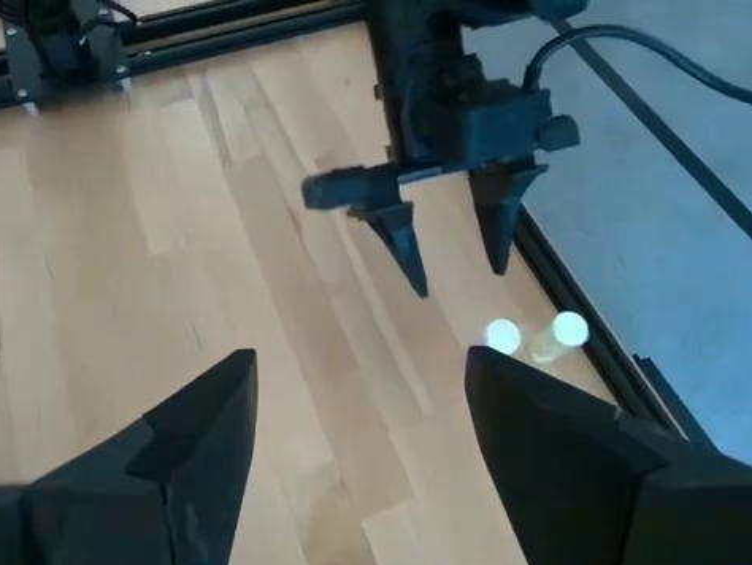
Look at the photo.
**Question:** From the jaws, how far left or right is the white cap at pixel (503, 326)?
A. 13.3 cm to the right
B. 13.3 cm to the left
**Answer:** A. 13.3 cm to the right

**Question:** Find the left/right offset of the bottle at pixel (564, 338) relative to the tips of the gripper.
A. 18.0 cm to the right
B. 18.0 cm to the left
**Answer:** A. 18.0 cm to the right

**Question:** Forward distance along the gripper's axis, fingertips to the white cap at pixel (503, 326)?
A. 26.6 cm
B. 41.4 cm
C. 99.6 cm
D. 64.2 cm
**Answer:** A. 26.6 cm

**Question:** How far is the bottle at pixel (564, 338) beyond where the jaws currently end, along the gripper axis?
A. 6.6 cm
B. 16.6 cm
C. 26.2 cm
D. 10.5 cm
**Answer:** C. 26.2 cm

